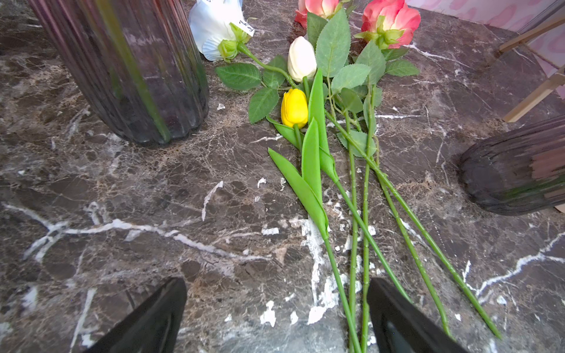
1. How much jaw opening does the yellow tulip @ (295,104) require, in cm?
3.2 cm.
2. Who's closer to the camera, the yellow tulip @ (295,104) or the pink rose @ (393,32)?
The yellow tulip.
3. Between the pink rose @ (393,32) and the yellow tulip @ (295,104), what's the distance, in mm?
202 mm.
